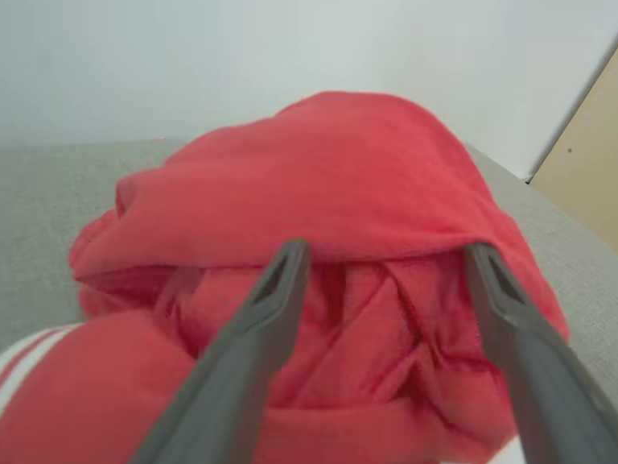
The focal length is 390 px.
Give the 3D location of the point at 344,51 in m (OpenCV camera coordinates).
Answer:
(0.052, -0.265, 0.574)

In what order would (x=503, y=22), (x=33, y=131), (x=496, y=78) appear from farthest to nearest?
(x=496, y=78)
(x=503, y=22)
(x=33, y=131)

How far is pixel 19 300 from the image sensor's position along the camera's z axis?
7.77 inches

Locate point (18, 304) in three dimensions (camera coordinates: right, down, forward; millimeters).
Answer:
(-132, 33, 195)

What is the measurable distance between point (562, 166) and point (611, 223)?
21.1cm

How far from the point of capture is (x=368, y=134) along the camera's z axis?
147 mm

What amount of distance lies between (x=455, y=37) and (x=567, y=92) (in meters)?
0.539

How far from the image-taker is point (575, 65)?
2.986 feet

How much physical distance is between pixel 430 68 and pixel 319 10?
258 mm

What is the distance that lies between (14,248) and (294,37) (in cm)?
42.4

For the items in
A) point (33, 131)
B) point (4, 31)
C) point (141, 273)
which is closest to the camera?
point (141, 273)

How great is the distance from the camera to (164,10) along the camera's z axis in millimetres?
436

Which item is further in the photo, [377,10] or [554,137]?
[554,137]

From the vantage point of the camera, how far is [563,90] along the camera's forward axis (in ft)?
3.116

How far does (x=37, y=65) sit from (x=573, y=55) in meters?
1.065

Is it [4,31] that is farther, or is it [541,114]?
[541,114]

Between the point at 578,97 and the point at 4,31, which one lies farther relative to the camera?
the point at 578,97

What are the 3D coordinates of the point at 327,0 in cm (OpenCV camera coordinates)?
(2.5, -30.5, 51.5)

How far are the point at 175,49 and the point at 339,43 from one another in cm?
22.4

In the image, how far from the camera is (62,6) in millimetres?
394

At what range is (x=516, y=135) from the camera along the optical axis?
3.174ft

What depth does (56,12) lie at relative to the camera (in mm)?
395

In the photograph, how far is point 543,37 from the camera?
78.2 centimetres
